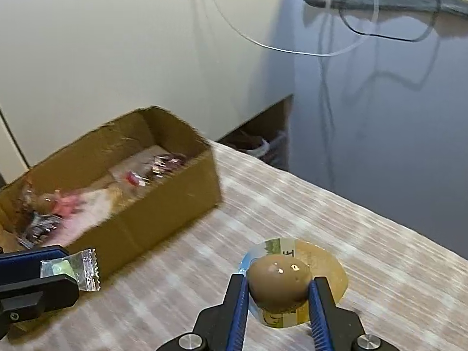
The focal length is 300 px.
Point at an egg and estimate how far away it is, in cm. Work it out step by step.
Position in the image: (279, 280)
Edges: (275, 254), (286, 311)
Apparent span = sqrt((286 - 275)^2 + (311 - 254)^2) = 58 px
Physical span: about 2.4 cm
Depth = focal length * physical span / apparent span = 300 * 2.4 / 58 = 12.4 cm
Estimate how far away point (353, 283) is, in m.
0.229
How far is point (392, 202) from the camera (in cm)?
75.9
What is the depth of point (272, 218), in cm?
28.1
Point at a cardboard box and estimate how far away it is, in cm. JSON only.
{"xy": [189, 192], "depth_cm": 25.9}
